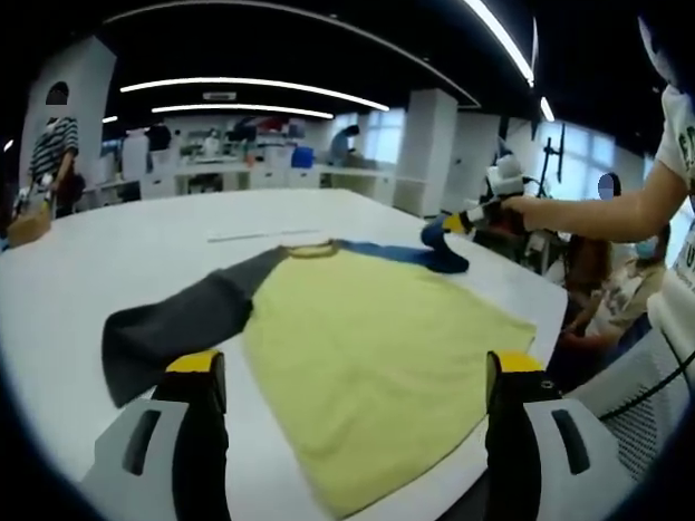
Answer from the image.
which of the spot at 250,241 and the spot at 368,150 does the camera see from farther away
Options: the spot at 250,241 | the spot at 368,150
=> the spot at 368,150
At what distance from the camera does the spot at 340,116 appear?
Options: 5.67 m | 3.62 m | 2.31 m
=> 5.67 m
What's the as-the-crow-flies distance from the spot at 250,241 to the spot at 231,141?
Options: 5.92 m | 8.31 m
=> 5.92 m
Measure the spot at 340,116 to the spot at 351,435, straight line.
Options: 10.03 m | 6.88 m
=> 6.88 m
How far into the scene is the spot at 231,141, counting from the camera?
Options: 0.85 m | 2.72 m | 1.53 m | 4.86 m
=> 4.86 m
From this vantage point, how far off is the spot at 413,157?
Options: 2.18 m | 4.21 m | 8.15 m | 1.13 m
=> 4.21 m
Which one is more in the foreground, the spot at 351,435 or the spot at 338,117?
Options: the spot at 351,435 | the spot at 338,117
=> the spot at 351,435
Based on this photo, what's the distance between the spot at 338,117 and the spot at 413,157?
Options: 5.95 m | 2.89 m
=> 2.89 m
